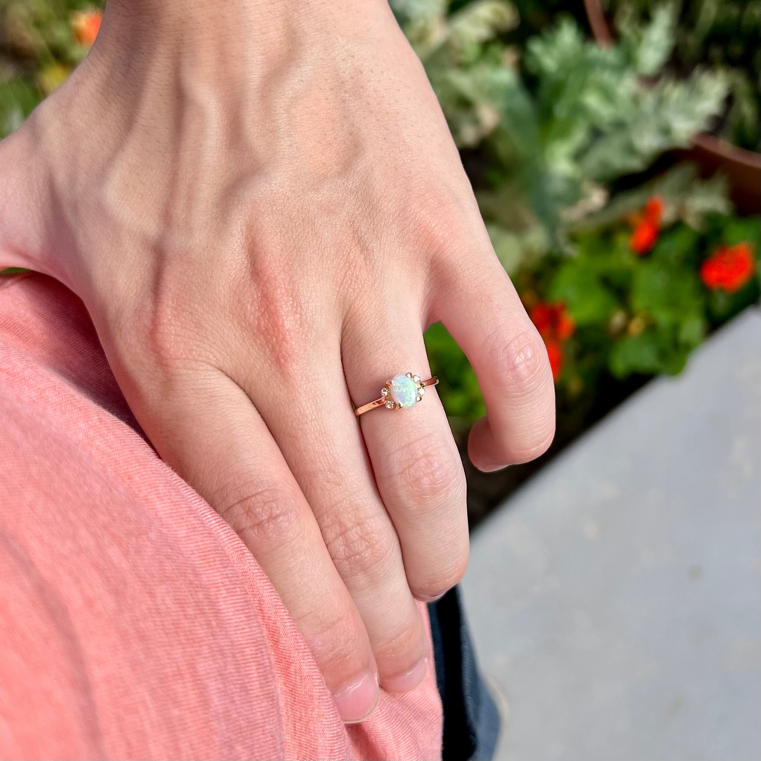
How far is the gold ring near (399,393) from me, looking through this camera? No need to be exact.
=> 8 in.
